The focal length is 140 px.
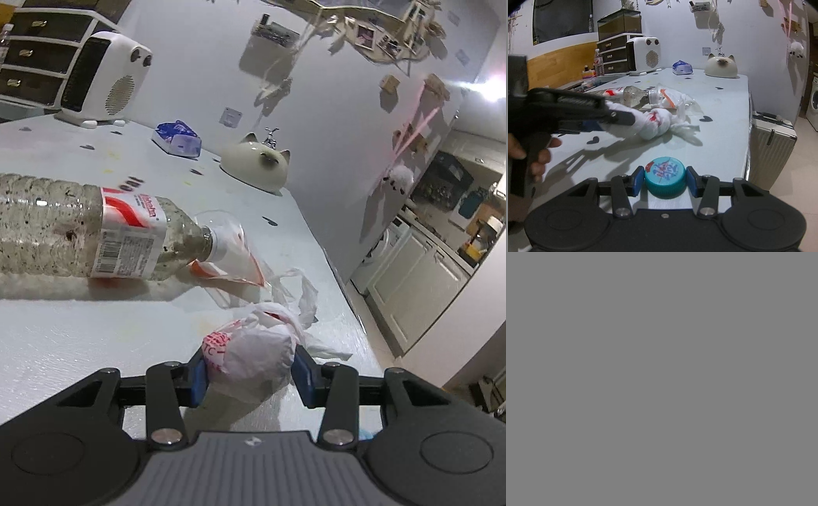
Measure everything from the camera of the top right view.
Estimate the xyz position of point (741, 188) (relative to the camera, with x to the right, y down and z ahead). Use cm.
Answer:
(4.5, 3.2, 7.4)

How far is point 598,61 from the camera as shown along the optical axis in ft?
2.95

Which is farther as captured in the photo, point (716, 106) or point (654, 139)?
point (716, 106)

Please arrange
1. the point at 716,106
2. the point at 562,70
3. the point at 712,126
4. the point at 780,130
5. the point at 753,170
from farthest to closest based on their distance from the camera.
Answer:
the point at 562,70, the point at 753,170, the point at 780,130, the point at 716,106, the point at 712,126

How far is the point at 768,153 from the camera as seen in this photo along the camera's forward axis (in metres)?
0.67

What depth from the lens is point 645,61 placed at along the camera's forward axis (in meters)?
0.76

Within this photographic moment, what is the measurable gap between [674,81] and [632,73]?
12.82 inches

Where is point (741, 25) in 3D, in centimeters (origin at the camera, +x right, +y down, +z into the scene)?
(43.6, -63.8, 57.1)

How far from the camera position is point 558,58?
0.81 metres

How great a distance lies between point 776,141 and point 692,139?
660 millimetres

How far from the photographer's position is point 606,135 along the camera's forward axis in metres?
0.26

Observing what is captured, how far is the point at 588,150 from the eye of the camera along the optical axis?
22.5 centimetres

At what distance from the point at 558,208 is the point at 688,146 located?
0.19 metres

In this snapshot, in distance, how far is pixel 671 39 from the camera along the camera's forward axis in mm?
844

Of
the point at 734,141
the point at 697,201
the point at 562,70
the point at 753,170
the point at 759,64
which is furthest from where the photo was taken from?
the point at 562,70

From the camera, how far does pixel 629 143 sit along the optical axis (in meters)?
0.24

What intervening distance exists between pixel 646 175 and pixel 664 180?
1.7 cm

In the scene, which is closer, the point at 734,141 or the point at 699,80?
the point at 734,141

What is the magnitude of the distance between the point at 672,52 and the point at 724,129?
0.86 metres

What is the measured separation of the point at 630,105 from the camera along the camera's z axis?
311mm

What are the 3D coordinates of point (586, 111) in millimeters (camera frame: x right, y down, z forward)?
(-76, -22, 120)

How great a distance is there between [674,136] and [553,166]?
0.745ft

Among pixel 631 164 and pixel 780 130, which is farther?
pixel 780 130
